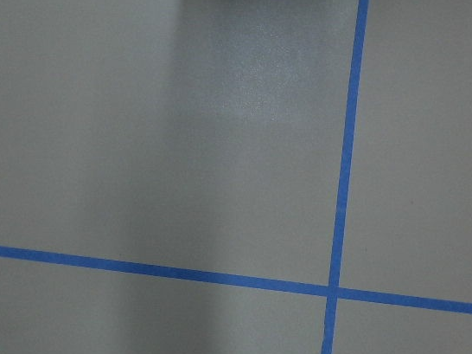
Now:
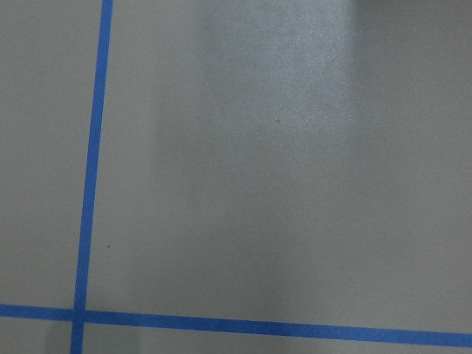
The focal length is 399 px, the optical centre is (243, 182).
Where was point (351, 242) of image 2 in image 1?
[152, 198]
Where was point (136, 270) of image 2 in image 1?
out of view
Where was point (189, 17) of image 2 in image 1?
[43, 0]
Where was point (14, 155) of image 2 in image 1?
out of view
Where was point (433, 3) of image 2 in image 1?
[242, 13]
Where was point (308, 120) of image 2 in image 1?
[130, 96]
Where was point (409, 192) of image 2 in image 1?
[202, 162]
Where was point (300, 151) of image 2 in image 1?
[121, 120]
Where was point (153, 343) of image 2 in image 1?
out of view
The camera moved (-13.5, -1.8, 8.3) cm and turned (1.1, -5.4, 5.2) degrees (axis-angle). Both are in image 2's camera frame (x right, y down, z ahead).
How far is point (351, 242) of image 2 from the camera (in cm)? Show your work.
Same point in image 1: (152, 198)
Lens distortion: small
With the camera's turn undone = (152, 198) rotated by (-1.1, 5.4, -5.2) degrees = (193, 212)
Disparity in x = 193 - 351 = -158 px
Pixels from centre = 193 - 243 = -50 px
Depth = (focal length * move right - pixels from centre * move ahead) / disparity = (399 * (-13.5) - (-50) * 8.3) / (-158) = (-5386.5 - (-415)) / (-158) = -4971.5 / (-158) = 31.5 cm
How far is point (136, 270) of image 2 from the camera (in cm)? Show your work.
Same point in image 1: out of view, so can't triangulate
Depth: about 32.7 cm
